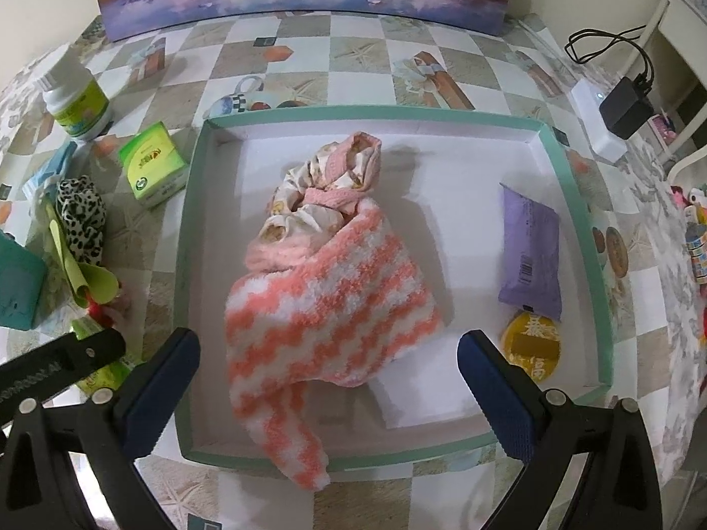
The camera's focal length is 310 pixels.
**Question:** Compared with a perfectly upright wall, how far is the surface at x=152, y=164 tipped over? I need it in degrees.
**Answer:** Roughly 88 degrees

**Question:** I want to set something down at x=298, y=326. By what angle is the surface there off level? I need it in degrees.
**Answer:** Roughly 17 degrees

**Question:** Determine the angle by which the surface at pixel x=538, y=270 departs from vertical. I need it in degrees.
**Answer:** Roughly 81 degrees

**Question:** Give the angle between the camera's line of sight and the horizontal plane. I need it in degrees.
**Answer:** Roughly 73 degrees

